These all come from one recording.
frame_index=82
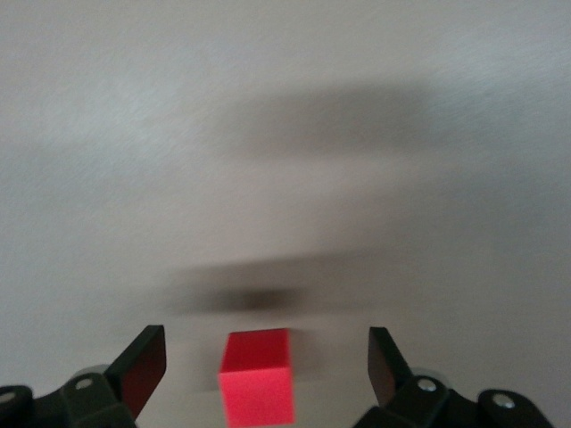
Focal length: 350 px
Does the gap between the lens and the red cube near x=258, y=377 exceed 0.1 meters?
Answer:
yes
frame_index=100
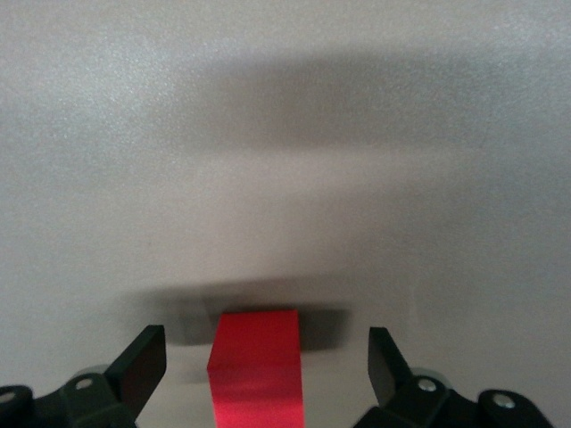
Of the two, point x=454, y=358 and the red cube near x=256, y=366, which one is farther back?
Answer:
point x=454, y=358
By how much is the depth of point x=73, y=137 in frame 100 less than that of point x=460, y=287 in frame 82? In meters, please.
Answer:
0.06
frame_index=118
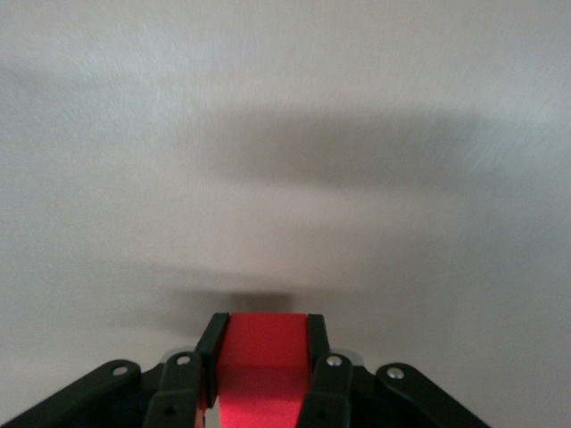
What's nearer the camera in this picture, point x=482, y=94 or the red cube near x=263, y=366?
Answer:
red cube near x=263, y=366
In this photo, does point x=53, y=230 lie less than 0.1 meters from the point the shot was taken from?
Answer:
no
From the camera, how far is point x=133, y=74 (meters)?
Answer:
0.14
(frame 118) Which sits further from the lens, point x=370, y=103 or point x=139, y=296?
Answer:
point x=139, y=296
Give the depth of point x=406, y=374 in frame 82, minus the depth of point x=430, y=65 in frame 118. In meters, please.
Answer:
-0.03
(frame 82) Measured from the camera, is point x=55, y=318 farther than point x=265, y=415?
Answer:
yes
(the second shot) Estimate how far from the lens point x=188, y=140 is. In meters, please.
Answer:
0.13
